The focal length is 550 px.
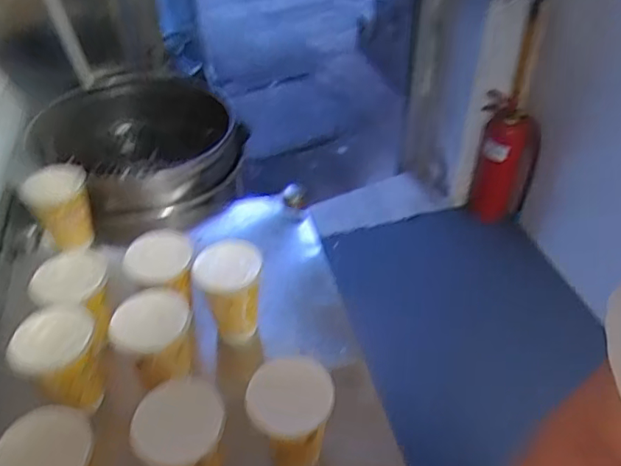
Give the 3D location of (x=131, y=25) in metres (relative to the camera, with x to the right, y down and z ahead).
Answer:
(-0.412, -0.478, 1.283)

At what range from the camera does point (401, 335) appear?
2309mm

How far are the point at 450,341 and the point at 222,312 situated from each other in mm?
1861

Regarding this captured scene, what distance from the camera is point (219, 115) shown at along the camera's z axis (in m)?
1.02

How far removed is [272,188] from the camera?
8.726 feet

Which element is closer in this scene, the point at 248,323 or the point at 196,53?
the point at 248,323

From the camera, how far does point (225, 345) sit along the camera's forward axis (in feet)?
2.17

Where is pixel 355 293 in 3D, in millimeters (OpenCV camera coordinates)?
(177, 235, 2168)

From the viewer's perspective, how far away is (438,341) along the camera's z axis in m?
2.34

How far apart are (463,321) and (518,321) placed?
0.729 ft

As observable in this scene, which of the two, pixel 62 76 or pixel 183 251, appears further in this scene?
pixel 62 76

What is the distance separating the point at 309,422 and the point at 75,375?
0.24 m

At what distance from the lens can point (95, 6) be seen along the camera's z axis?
103.6cm

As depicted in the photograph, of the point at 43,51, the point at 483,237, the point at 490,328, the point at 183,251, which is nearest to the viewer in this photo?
the point at 183,251

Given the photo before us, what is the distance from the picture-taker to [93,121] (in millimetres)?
1031

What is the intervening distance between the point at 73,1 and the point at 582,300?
2016 mm

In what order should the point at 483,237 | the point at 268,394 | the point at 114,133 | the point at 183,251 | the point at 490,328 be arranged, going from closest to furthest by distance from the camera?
the point at 268,394
the point at 183,251
the point at 114,133
the point at 483,237
the point at 490,328

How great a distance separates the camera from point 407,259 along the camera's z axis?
2.09m

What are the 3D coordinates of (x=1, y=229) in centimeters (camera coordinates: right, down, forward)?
(-48.2, -0.5, 87.3)

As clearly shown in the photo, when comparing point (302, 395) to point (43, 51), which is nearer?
point (302, 395)

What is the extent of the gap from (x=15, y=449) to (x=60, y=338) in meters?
0.13

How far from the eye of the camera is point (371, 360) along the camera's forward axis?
7.741 ft

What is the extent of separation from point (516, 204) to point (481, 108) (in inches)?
15.81
